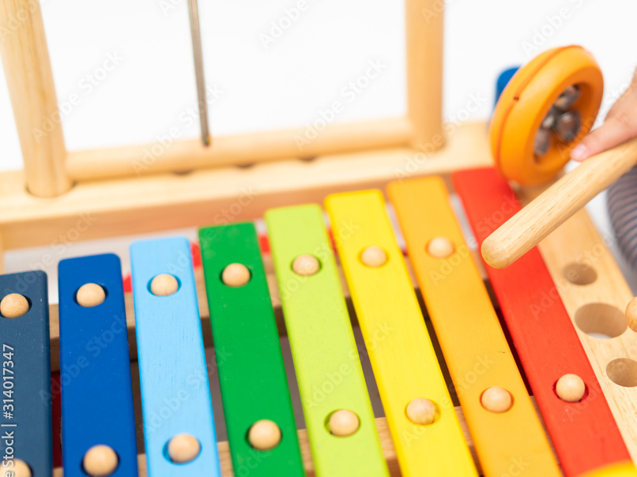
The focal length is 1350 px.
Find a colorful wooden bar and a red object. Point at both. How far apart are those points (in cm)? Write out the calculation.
Colorful wooden bar: at (476, 351), depth: about 50.4 cm
Red object: at (542, 334), depth: about 51.3 cm
Gap in the image plane: about 2.6 cm
Depth gap = 51.3 - 50.4 = 0.9 cm
Straight-line distance = sqrt(gap in the image plane^2 + depth gap^2) = sqrt(2.6^2 + 0.9^2) = 2.8 cm
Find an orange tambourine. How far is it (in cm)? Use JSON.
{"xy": [540, 107], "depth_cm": 53.6}
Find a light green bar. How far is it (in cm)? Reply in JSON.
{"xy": [326, 366], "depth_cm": 49.4}
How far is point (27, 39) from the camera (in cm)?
54.4
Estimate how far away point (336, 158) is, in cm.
61.4
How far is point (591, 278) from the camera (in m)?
0.56
